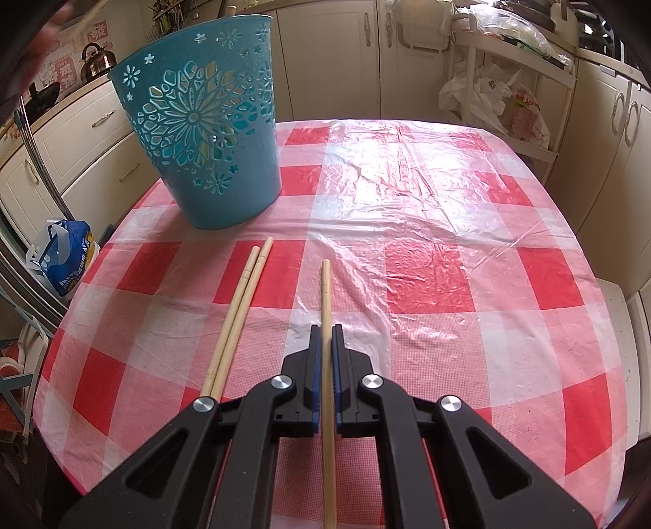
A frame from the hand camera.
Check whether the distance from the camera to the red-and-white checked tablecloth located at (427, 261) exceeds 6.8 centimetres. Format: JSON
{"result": true}

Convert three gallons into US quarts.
Three US gallons is equal to 12 US quarts.

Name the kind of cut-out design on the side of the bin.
Flowers of various sizes

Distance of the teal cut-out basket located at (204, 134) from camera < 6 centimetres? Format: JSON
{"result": false}

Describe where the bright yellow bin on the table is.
The bin on the table is teal blue rather than yellow, and it stands toward the back left of the table.

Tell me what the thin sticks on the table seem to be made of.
They seem to be made of pale wood or bamboo.

